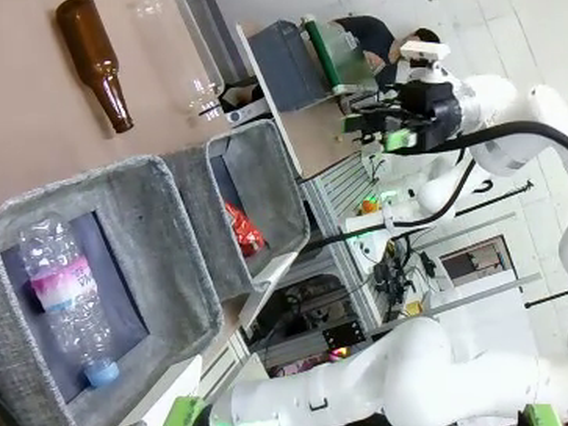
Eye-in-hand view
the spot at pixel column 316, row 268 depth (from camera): 2.043 m
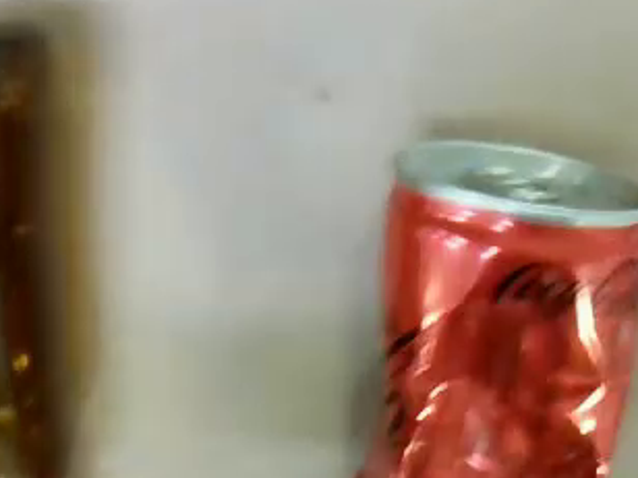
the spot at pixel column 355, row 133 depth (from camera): 0.164 m
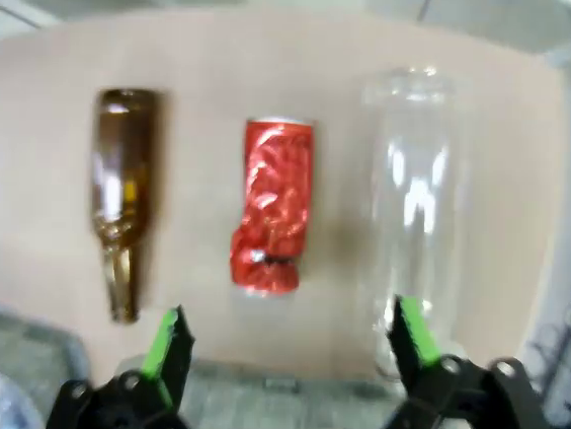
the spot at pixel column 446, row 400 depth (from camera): 0.087 m
